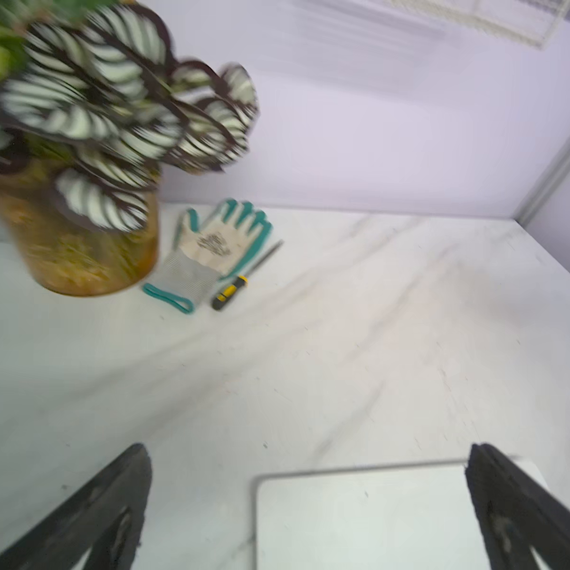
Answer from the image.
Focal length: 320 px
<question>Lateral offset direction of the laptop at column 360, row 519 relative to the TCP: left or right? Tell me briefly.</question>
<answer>Going by the photo, right.</answer>
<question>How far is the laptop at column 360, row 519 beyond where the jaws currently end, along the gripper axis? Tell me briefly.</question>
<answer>Approximately 94 mm.</answer>
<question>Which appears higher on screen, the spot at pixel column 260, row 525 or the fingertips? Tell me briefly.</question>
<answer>In the image, the fingertips appear higher than the spot at pixel column 260, row 525.</answer>
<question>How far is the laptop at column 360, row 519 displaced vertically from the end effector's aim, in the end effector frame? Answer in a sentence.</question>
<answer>The laptop at column 360, row 519 is 202 mm down.</answer>
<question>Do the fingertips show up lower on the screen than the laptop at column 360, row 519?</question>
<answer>No.</answer>
